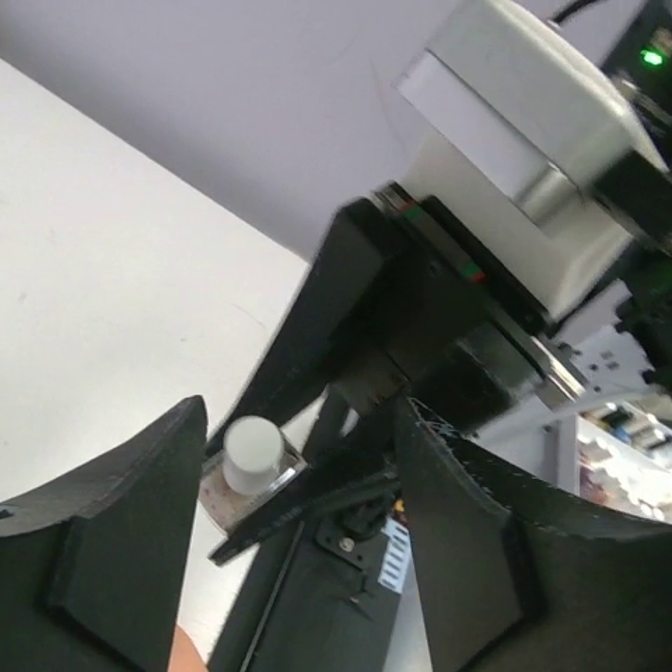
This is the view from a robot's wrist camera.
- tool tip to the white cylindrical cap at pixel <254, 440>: 0.7 inches
